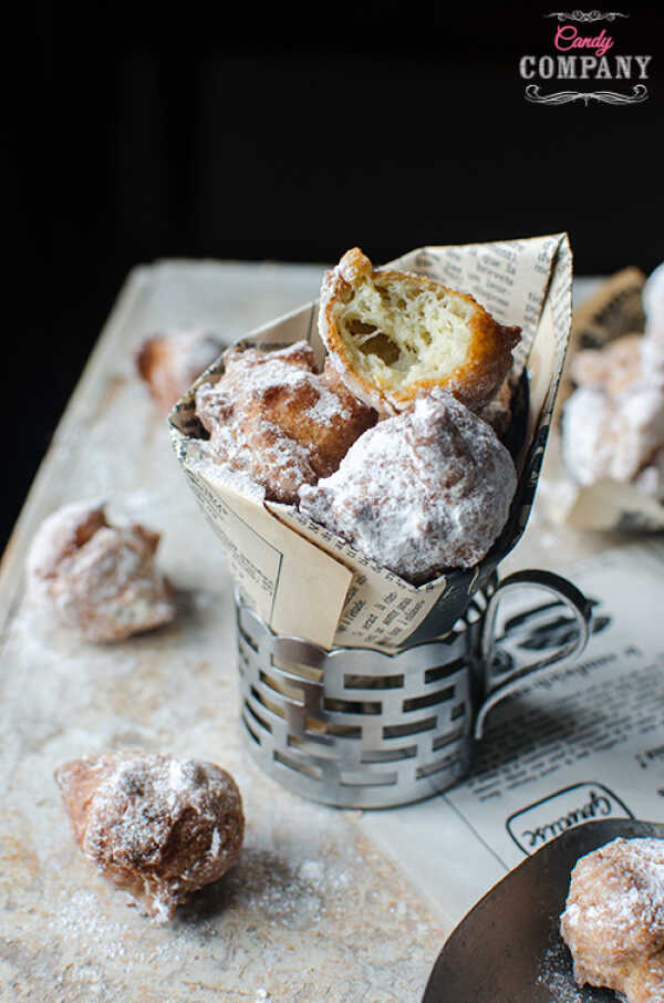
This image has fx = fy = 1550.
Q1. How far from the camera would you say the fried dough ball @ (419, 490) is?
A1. 0.415 m

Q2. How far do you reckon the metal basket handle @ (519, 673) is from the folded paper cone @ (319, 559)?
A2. 0.096 m

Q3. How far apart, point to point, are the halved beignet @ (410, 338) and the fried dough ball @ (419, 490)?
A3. 0.050 m

